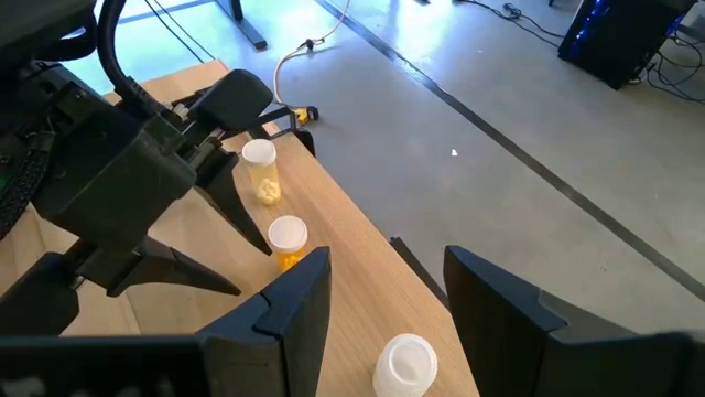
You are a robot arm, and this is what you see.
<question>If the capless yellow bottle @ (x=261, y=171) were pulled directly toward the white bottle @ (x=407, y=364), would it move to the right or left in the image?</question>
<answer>right</answer>
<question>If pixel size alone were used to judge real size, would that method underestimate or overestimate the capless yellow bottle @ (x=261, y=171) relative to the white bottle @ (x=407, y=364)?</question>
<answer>underestimate</answer>
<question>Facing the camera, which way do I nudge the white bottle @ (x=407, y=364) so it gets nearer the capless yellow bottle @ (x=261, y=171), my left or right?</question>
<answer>right</answer>
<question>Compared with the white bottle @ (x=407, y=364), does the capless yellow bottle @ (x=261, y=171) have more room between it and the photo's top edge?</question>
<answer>no</answer>
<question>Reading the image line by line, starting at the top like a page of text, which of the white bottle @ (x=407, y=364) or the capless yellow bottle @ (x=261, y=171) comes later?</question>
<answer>the white bottle</answer>
